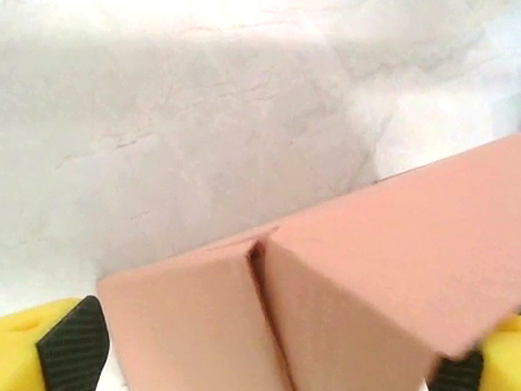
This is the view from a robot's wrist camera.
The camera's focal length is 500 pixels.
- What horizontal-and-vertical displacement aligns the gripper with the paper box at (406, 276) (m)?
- right: 0.024m, up: 0.015m
